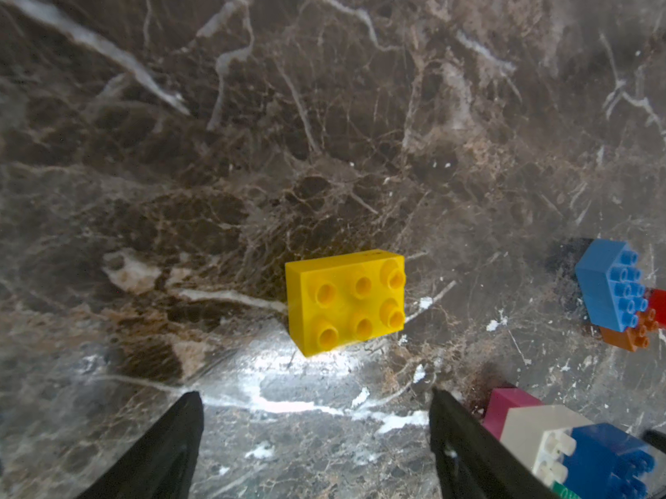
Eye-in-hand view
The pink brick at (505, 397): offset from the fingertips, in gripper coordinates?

126 millimeters right; 76 millimeters down; 60 millimeters forward

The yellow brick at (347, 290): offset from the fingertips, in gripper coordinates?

13 millimeters right; 26 millimeters up; 28 millimeters forward

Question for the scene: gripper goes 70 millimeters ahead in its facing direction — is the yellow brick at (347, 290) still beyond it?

No

